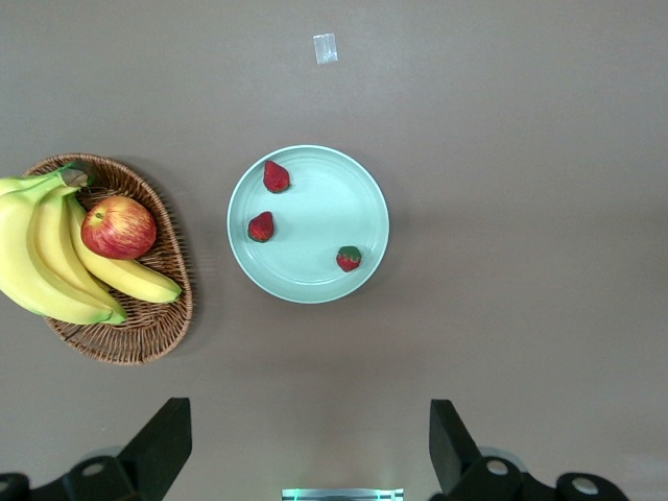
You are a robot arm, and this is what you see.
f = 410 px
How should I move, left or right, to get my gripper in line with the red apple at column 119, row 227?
left
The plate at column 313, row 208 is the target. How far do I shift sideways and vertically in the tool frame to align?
0.020m left; 0.090m up
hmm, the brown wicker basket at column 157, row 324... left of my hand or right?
left
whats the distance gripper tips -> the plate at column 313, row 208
0.364m
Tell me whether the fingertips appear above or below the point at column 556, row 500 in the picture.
above
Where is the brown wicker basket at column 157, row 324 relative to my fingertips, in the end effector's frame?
0.235m left; 0.065m down; 0.377m forward
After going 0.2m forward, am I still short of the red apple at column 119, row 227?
yes
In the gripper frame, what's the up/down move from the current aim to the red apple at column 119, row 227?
0.068m up
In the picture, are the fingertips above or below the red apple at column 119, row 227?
below
